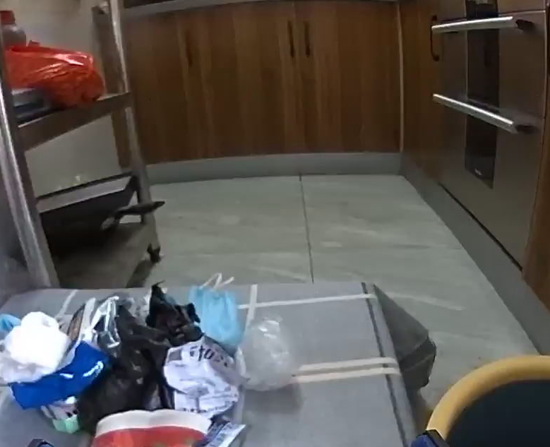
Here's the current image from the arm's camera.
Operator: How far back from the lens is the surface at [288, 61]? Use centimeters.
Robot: 169.2 cm
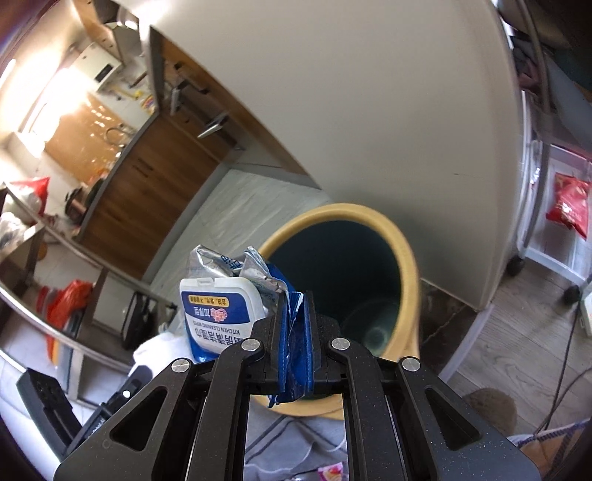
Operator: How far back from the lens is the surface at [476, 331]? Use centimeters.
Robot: 28.5 cm
